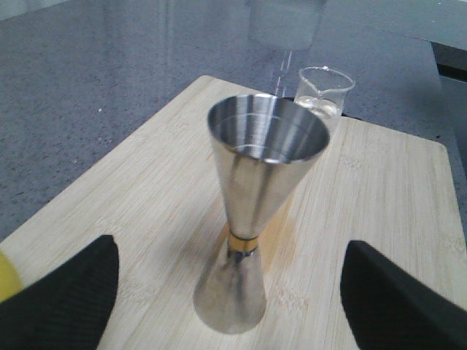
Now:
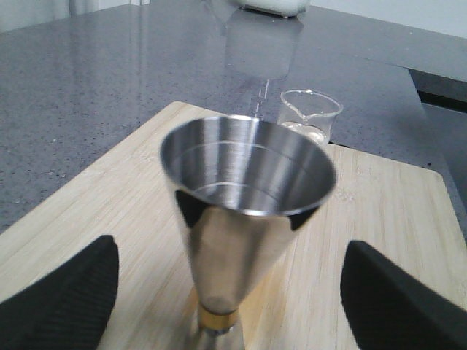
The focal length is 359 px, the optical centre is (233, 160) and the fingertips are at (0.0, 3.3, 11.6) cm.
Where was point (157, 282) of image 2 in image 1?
[194, 225]
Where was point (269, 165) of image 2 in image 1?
[283, 131]
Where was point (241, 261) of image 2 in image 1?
[261, 196]
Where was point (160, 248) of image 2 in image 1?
[195, 200]
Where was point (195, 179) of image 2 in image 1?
[230, 140]
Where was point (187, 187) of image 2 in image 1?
[224, 144]
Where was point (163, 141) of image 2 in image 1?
[209, 111]
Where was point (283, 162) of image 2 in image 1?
[292, 129]
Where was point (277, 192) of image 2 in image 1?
[287, 151]
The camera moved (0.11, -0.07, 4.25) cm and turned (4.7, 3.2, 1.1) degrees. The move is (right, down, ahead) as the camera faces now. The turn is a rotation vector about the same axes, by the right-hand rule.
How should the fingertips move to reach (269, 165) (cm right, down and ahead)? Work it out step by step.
Same point in image 1: (283, 131)
Lens distortion: small
Corrected for the turn = (283, 131) rotated by (-4.7, -3.2, -1.1) degrees = (262, 160)
Parallax in x = 262 - 269 = -7 px, too small to triangulate
Estimated depth ~ 11.9 cm
Right of the camera = (x - centre x) * depth / focal length = (269 - 233) * 11.9 / 359 = 1.2 cm
Down from the camera = (y - centre y) * depth / focal length = (165 - 160) * 11.9 / 359 = 0.2 cm
From the fingertips = (right, down, depth) - fingertips = (1.2, 0.2, 11.9) - (0.0, 3.3, 11.6) = (1.2, -3.1, 0.3) cm
Would closing now pinch that exact spot? no
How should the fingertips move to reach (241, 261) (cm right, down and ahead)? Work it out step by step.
Same point in image 1: (261, 196)
Lens distortion: small
Corrected for the turn = (261, 196) rotated by (-4.7, -3.2, -1.1) degrees = (242, 226)
Parallax in y = 226 - 261 = -35 px
Pixels from centre = 226 - 160 = 66 px
Depth = (focal length * move down - pixels from centre * move ahead) / parallax = (359 * (-0.07) - 66 * 4.25) / (-35) = (-25.13 - 280.5) / (-35) = -305.63 / (-35) = 8.7 cm
Right of the camera = (x - centre x) * depth / focal length = (241 - 233) * 8.7 / 359 = 0.2 cm
Down from the camera = (y - centre y) * depth / focal length = (261 - 160) * 8.7 / 359 = 2.4 cm
From the fingertips = (right, down, depth) - fingertips = (0.2, 2.4, 8.7) - (0.0, 3.3, 11.6) = (0.2, -0.9, -2.9) cm
Would closing now pinch that exact spot? no
